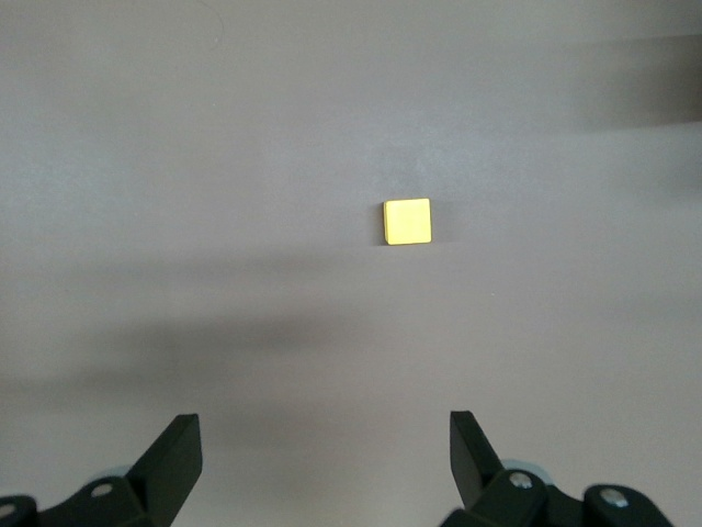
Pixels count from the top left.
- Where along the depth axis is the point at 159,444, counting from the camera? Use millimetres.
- 124 mm.
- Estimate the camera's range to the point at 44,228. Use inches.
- 20.7 in.
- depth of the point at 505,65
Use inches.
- 19.4 in.
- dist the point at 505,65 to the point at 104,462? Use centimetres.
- 72.3 cm.
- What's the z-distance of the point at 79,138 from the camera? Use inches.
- 20.1 in.
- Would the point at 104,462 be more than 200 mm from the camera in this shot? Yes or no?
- Yes.
